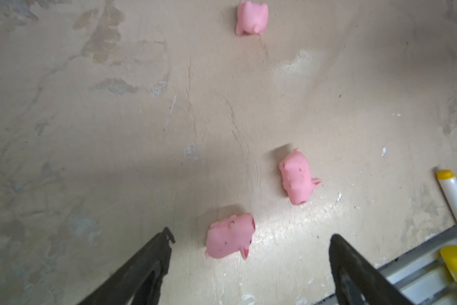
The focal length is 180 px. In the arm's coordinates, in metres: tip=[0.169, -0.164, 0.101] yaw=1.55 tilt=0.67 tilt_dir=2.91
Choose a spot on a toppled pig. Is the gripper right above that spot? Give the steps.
Toppled pig: pixel (229, 236)
Spot straight below the gripper: (234, 219)
Offset right in the picture ~ -0.005 m
Offset up in the picture ~ -0.012 m
Picture right, in the arm's axes = (cos(yaw), sin(yaw)) = (cos(1.55), sin(1.55)) = (0.021, 1.000)
Picture up, in the arm's axes = (-sin(yaw), cos(yaw)) = (-1.000, 0.021)
Move = offset right * picture right + offset up * picture up = -0.005 * (0.021, 1.000) + (-0.012) * (-1.000, 0.021) = (0.012, -0.005) m
Goal = tip + move = (0.169, -0.164) + (0.012, -0.005) = (0.181, -0.169) m
Length of the move = sqrt(0.012**2 + (-0.005)**2) = 0.013 m
Lined up (within 0.02 m)? 0.013 < 0.02, so yes
